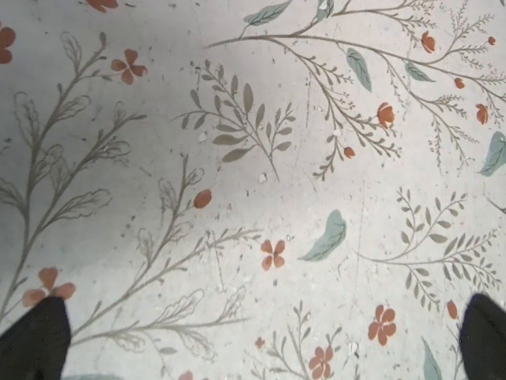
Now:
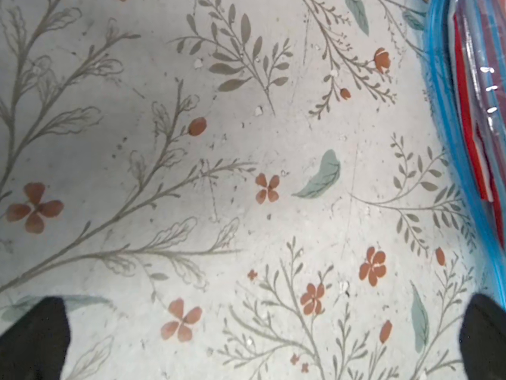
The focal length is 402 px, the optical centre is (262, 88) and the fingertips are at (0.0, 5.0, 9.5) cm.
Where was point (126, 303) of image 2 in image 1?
[136, 379]
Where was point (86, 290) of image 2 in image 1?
[98, 369]
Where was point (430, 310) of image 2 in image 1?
[443, 366]
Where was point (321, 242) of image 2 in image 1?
[328, 304]
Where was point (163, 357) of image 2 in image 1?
out of view
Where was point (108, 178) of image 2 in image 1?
[117, 257]
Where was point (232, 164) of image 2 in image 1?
[237, 233]
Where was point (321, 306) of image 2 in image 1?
[330, 369]
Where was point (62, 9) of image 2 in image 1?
[73, 98]
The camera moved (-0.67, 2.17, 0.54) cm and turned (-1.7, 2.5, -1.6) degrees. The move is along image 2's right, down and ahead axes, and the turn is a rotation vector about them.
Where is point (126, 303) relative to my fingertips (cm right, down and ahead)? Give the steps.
In image 1: (136, 379)
Lens distortion: small, but non-square pixels can throw off triangulation
Depth by eye: about 13.4 cm
Right of the camera: about -4.5 cm
Down from the camera: about 6.7 cm
Offset = (right, down, depth) - fingertips = (-4.5, 6.7, 13.4) - (0.0, 5.0, 9.5) = (-4.5, 1.7, 3.9) cm
If I closed now, would that point be between the fingertips? no
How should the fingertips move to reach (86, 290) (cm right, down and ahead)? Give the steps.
In image 1: (98, 369)
Lens distortion: small, but non-square pixels can throw off triangulation
Depth by eye: about 12.9 cm
Right of the camera: about -5.6 cm
Down from the camera: about 6.1 cm
Offset = (right, down, depth) - fingertips = (-5.6, 6.1, 12.9) - (0.0, 5.0, 9.5) = (-5.6, 1.1, 3.4) cm
If I closed now, would that point be between the fingertips? no
